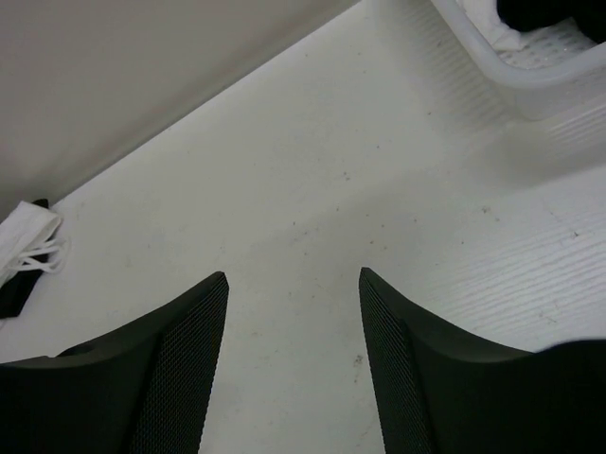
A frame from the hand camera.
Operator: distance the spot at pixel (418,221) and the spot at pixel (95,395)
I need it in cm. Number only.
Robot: 32.4
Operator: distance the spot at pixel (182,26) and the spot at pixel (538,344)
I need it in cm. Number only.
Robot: 54.3
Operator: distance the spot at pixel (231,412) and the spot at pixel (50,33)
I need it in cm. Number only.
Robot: 51.4
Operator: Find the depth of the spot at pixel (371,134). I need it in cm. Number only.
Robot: 40.8
